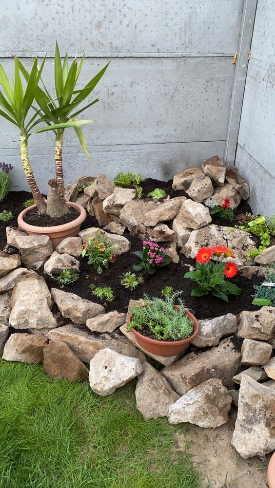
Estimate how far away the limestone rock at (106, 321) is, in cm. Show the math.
Edge pixels: (87, 327), (126, 315)
Physical size: about 31.5 cm
Apparent size = sqrt((126 - 87)^2 + (327 - 315)^2) = 41 px
Focal length: about 370 px
Distance = focal length * physical size / apparent size = 370 * 31.5 / 41 = 284.3 cm
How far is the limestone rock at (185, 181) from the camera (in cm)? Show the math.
Edge pixels: (197, 167), (174, 190)
Physical size: about 37.4 cm
Apparent size = sqrt((197 - 174)^2 + (190 - 167)^2) = 33 px
Distance = focal length * physical size / apparent size = 370 * 37.4 / 33 = 419.3 cm
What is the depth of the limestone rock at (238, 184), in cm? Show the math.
Edge pixels: (226, 169), (249, 197)
Physical size: about 41.9 cm
Apparent size = sqrt((249 - 226)^2 + (197 - 169)^2) = 36 px
Distance = focal length * physical size / apparent size = 370 * 41.9 / 36 = 430.6 cm
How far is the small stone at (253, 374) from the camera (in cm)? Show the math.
Edge pixels: (232, 379), (267, 376)
Physical size: about 24.1 cm
Apparent size = sqrt((267 - 232)^2 + (379 - 376)^2) = 35 px
Distance = focal length * physical size / apparent size = 370 * 24.1 / 35 = 254.8 cm
